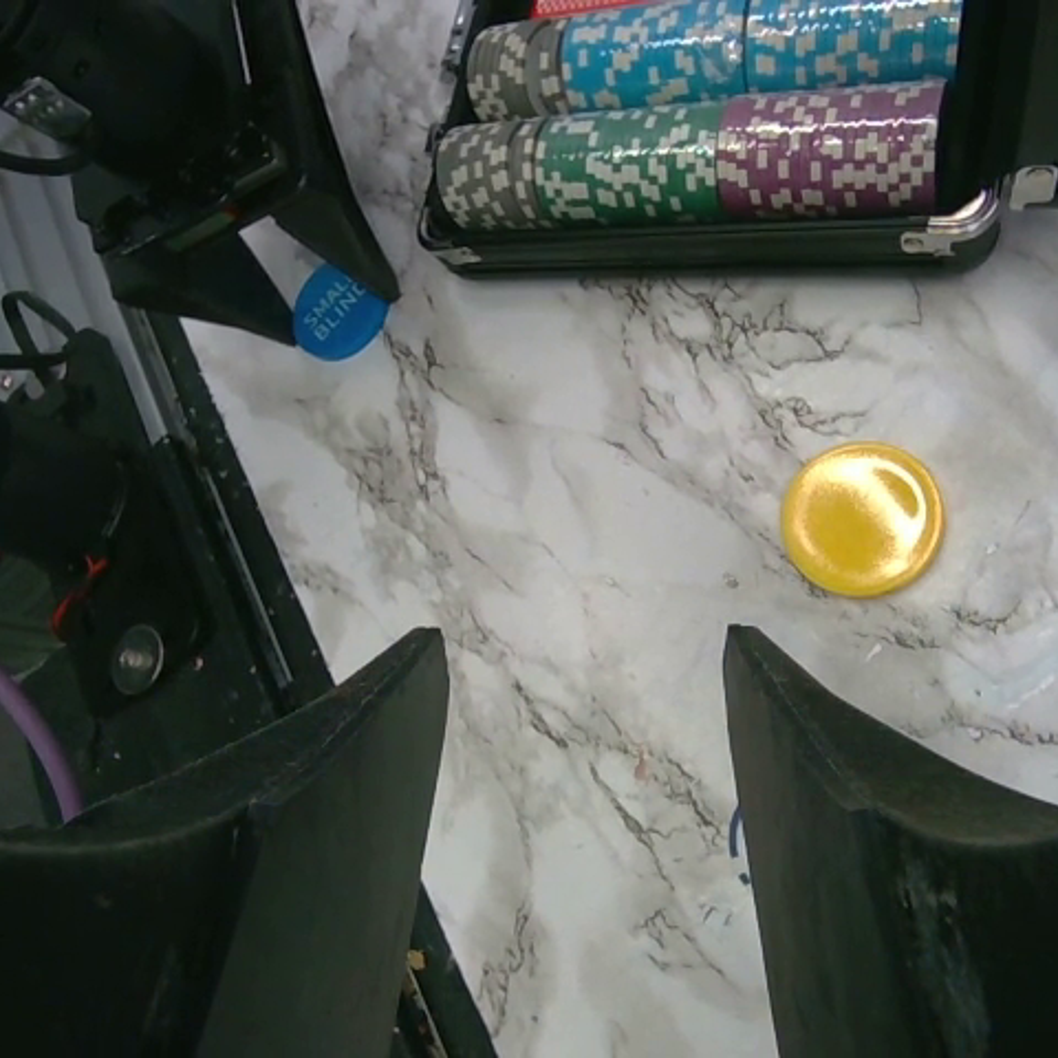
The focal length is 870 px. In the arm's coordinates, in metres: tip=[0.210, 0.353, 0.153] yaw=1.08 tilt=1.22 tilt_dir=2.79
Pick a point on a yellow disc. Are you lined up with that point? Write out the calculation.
Yellow disc: pixel (860, 516)
Spot straight below the gripper: (762, 723)
Gap right in the image ≈ 0.038 m
Gap up in the image ≈ 0.061 m
Image right, in the arm's axes = (cos(yaw), sin(yaw)) = (cos(1.08), sin(1.08)) = (0.471, 0.882)
Image up, in the arm's axes = (-sin(yaw), cos(yaw)) = (-0.882, 0.471)
Move = gap right · image right + gap up · image up = 0.038 · (0.471, 0.882) + 0.061 · (-0.882, 0.471) = (-0.036, 0.062) m
New position = tip + move = (0.210, 0.353) + (-0.036, 0.062) = (0.174, 0.415) m
Distance to move = √((-0.036)² + 0.062²) = 0.072 m
Lined up (within 0.02 m)? 0.072 ≥ 0.02, so no
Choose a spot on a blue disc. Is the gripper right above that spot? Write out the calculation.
Blue disc: pixel (340, 318)
Spot straight below the gripper: (762, 723)
Gap right in the image ≈ -0.172 m
Gap up in the image ≈ 0.182 m
Image right, in the arm's axes = (cos(yaw), sin(yaw)) = (cos(1.08), sin(1.08)) = (0.471, 0.882)
Image up, in the arm's axes = (-sin(yaw), cos(yaw)) = (-0.882, 0.471)
Move = gap right · image right + gap up · image up = -0.172 · (0.471, 0.882) + 0.182 · (-0.882, 0.471) = (-0.242, -0.066) m
New position = tip + move = (0.210, 0.353) + (-0.242, -0.066) = (-0.032, 0.287) m
Distance to move = √((-0.242)² + (-0.066)²) = 0.251 m
Lined up (within 0.02 m)? 0.251 ≥ 0.02, so no
